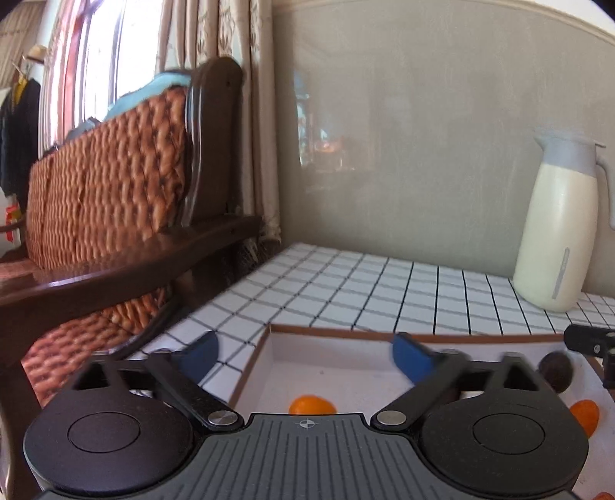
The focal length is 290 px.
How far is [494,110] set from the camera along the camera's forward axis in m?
0.383

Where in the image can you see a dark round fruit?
(555,371)

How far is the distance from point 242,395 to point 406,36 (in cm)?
61.9

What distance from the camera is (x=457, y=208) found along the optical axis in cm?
48.0

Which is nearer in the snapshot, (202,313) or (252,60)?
(202,313)

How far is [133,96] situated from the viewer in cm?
57.1

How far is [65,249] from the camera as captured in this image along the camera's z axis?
0.721m

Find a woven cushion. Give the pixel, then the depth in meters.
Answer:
[115, 185], 0.547 meters

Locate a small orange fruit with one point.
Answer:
(311, 405)

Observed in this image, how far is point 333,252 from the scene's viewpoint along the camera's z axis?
22.01 inches

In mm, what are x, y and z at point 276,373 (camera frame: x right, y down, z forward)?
(-28, 100, 254)

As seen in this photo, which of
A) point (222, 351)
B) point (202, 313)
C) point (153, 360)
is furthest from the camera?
point (202, 313)

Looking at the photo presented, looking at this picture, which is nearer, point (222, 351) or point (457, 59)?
point (222, 351)

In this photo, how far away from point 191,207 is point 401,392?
44.0cm

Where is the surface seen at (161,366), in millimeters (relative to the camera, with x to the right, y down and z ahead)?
(-48, 33, 81)

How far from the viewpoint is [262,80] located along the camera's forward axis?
1.638 feet

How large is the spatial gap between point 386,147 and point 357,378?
0.429 meters

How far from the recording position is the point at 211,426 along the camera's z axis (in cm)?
5.7

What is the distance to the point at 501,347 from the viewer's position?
0.225 meters

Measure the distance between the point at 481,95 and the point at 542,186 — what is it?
20.9 centimetres
